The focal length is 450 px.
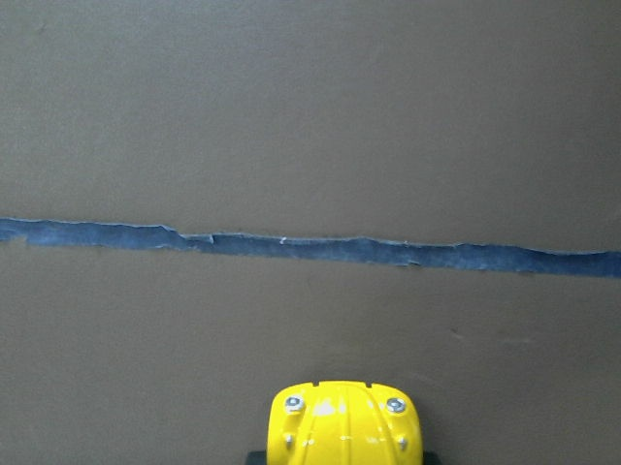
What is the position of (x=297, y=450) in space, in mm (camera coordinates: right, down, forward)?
(-4, 61, 128)

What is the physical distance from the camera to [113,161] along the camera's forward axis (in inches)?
6.74

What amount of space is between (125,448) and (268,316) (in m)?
0.07

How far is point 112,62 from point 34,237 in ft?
0.24

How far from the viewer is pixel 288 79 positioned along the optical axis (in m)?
0.18

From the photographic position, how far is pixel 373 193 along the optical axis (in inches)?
6.68

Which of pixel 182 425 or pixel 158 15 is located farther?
pixel 158 15

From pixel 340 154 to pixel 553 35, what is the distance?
0.10 meters

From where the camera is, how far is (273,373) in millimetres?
161

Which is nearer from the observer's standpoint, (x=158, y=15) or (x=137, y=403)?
(x=137, y=403)

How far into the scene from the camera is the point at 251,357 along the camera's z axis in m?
0.16

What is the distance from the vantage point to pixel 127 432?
0.518 ft

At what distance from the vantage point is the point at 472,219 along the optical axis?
0.552 ft

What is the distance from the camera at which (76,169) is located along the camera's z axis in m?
0.17

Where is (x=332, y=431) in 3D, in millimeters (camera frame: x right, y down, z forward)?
(6, 56, 129)

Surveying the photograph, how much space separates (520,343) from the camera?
0.16 metres

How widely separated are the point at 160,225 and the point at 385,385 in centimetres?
10.1

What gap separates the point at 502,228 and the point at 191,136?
0.12 metres

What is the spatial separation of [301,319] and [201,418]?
49 mm

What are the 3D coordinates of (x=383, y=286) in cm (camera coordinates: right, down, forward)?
(2.7, 1.9, 16.5)
